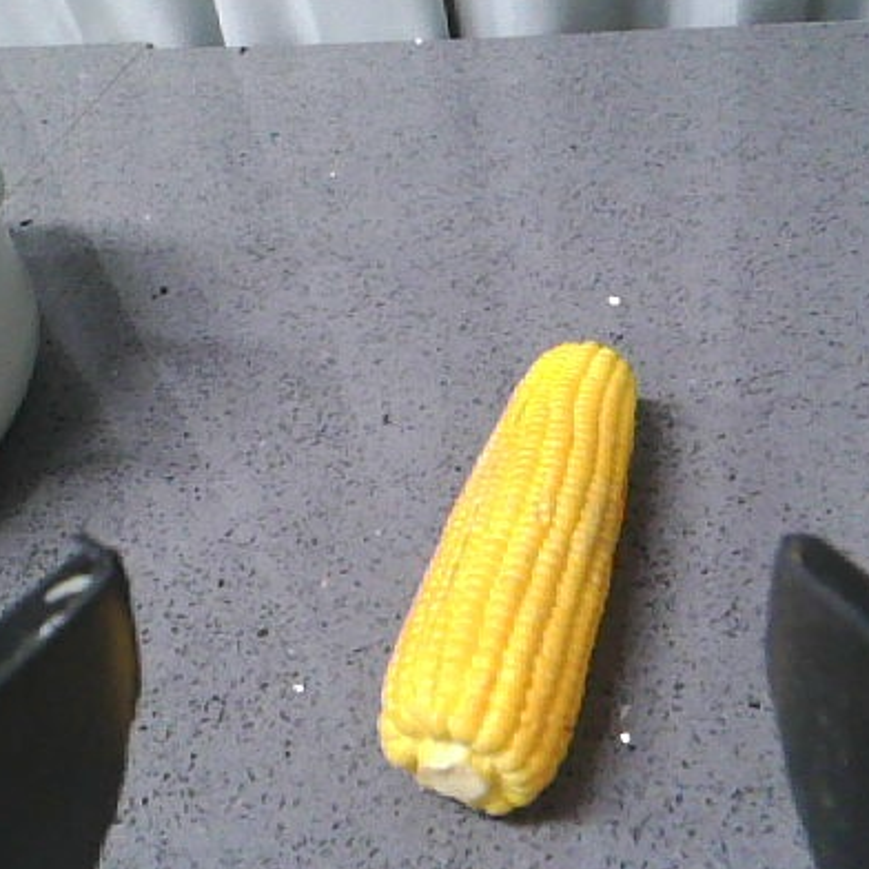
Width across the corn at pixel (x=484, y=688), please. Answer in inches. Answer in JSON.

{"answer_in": 1.9}

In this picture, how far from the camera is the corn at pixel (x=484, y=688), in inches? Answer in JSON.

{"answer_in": 10.5}

